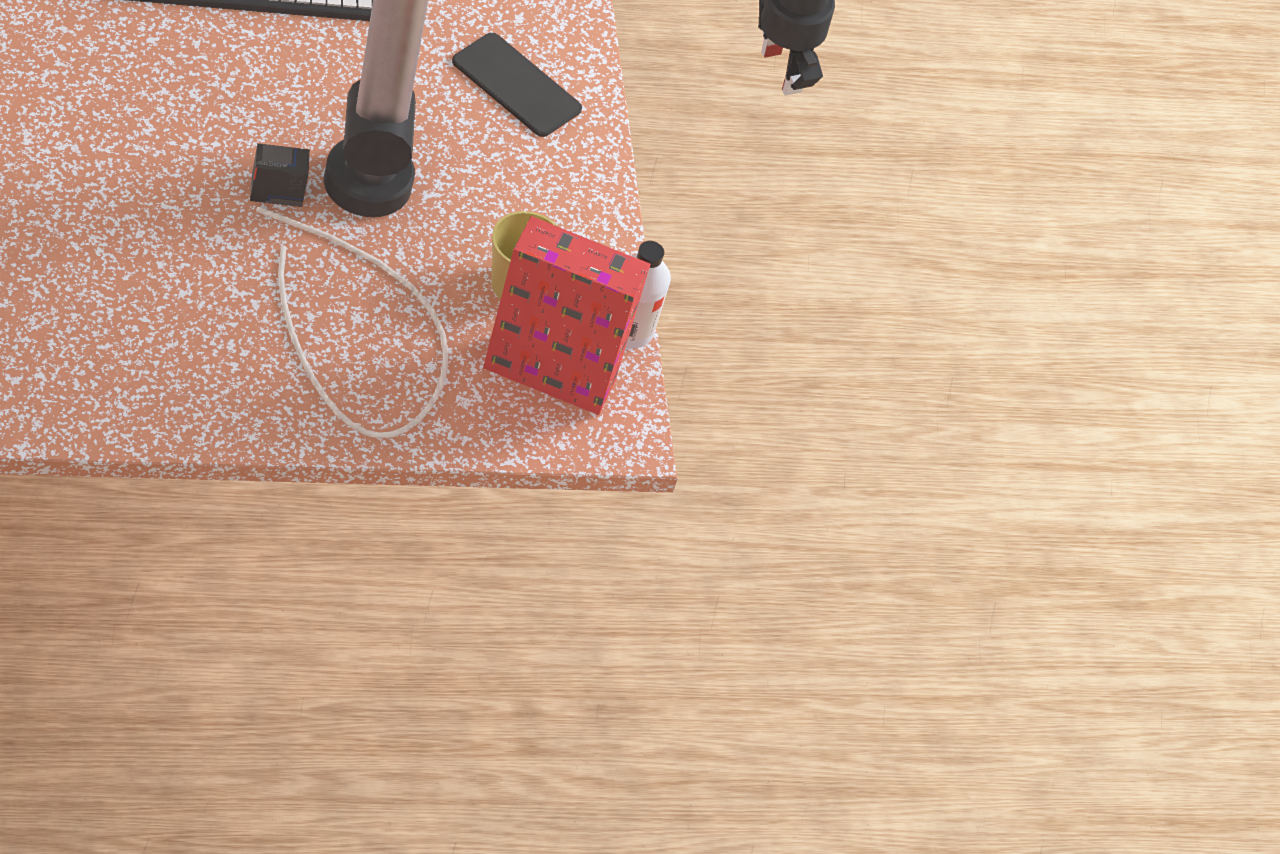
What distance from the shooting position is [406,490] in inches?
207.08

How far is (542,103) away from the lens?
4.885m

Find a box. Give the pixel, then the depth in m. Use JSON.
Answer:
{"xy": [279, 175], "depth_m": 4.678}

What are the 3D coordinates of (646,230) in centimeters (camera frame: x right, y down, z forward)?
(0.9, -27.4, 561.2)

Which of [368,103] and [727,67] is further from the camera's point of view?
[727,67]

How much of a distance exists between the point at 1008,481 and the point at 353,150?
1.227 m

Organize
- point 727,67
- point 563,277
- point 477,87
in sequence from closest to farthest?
1. point 563,277
2. point 477,87
3. point 727,67

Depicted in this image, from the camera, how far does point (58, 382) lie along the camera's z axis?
4502 millimetres

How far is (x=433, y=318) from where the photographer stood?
15.266ft

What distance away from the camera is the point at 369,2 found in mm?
4920

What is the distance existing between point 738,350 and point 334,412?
108.3 cm

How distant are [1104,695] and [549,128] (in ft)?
3.583

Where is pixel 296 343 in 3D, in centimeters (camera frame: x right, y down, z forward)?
(-39.2, -9.5, 459.1)

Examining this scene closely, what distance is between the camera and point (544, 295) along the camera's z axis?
4.499m

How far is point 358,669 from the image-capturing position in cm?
507.5

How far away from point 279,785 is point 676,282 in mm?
1017

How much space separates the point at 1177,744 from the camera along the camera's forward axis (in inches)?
206.56

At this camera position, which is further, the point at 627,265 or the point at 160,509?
the point at 160,509
